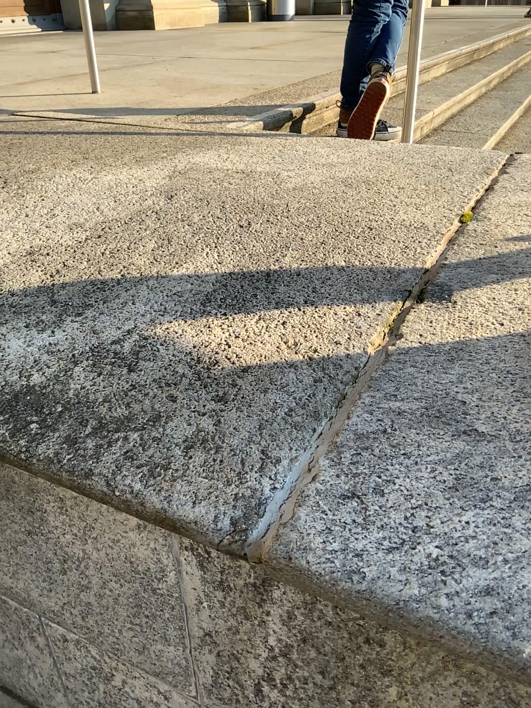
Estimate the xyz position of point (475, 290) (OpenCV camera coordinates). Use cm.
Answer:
(28, -8, 79)

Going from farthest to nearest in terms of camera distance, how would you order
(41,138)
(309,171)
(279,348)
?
1. (41,138)
2. (309,171)
3. (279,348)

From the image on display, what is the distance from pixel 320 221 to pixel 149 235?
30 cm

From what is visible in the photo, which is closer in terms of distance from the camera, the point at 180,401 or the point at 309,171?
the point at 180,401

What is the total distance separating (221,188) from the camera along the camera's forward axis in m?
1.22

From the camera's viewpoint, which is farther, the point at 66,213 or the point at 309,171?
the point at 309,171

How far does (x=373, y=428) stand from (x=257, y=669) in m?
0.42

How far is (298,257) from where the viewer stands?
0.90 metres

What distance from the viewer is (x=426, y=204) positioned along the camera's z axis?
110 centimetres

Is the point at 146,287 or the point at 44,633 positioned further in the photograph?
the point at 44,633

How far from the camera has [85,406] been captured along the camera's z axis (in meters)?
0.61

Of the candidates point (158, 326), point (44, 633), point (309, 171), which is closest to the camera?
point (158, 326)

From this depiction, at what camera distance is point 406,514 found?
47cm

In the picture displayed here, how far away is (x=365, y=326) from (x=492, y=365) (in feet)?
0.51

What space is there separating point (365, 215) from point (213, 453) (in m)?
0.65

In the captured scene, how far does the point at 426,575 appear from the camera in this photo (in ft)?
1.39

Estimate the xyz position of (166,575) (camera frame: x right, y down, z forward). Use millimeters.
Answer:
(-129, 300, 771)

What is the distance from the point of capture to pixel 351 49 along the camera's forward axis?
2.27 m

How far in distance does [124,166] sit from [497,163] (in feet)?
2.90

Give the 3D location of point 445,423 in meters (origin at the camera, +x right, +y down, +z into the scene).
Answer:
(0.17, 0.07, 0.56)

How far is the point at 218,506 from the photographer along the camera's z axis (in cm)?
49

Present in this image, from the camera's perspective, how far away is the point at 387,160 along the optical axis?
1438 mm

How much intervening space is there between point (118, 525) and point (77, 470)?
0.25 metres
